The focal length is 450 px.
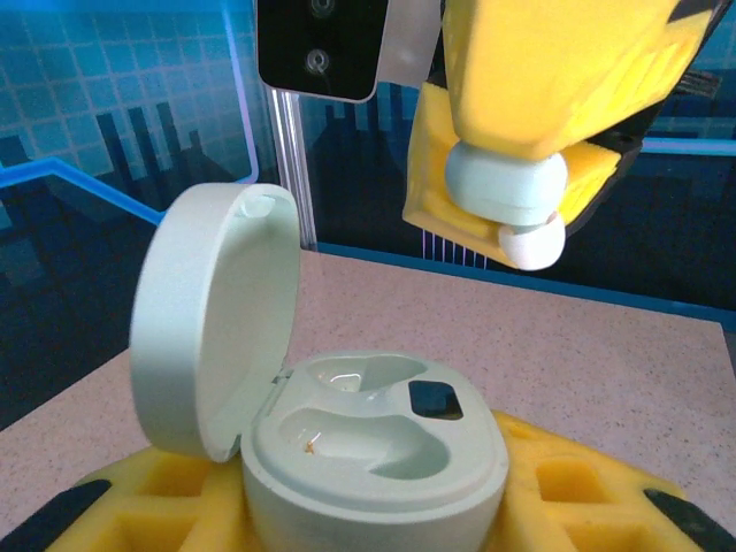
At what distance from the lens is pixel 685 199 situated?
56.6cm

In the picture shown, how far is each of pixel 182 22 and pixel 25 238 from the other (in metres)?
0.346

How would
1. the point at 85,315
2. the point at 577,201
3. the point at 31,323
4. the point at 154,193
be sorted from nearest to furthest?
the point at 577,201 → the point at 31,323 → the point at 85,315 → the point at 154,193

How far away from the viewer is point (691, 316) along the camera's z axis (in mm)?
600

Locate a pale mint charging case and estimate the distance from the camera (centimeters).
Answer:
(374, 443), 6.8 centimeters

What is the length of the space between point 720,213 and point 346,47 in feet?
1.988

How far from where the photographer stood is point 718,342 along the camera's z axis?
0.533 metres

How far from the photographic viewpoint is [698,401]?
453 millimetres

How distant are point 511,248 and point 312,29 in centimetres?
10.8

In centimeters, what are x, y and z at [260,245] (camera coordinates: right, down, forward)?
(-2.0, -0.5, 8.1)

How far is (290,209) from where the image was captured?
0.085 m

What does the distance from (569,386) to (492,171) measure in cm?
47.9

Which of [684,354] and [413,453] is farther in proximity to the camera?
[684,354]

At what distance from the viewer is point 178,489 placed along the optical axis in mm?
67

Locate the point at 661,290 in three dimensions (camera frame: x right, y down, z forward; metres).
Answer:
(0.417, 0.021, 0.628)

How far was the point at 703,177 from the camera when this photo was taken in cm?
54.7

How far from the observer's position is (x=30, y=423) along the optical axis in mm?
496

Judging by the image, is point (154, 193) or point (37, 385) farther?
point (154, 193)
